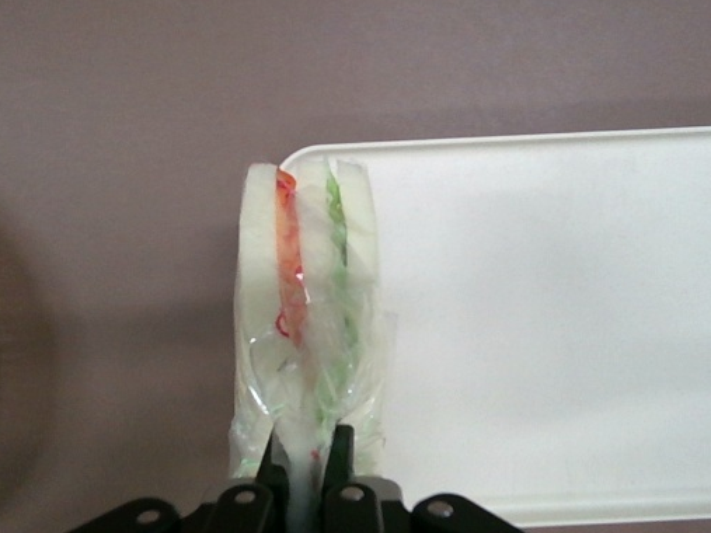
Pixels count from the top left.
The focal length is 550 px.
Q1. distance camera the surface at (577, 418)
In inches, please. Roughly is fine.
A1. Roughly 14 inches.

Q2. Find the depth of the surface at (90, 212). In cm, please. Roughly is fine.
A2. Approximately 36 centimeters.

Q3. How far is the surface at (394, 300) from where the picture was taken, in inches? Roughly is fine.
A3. Estimated at 14 inches.

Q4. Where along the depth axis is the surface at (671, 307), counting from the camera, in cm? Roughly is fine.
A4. Its depth is about 35 centimeters.

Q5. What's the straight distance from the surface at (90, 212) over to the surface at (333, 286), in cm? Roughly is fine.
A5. Roughly 27 centimeters in a straight line.

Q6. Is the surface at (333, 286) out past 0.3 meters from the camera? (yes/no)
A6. no

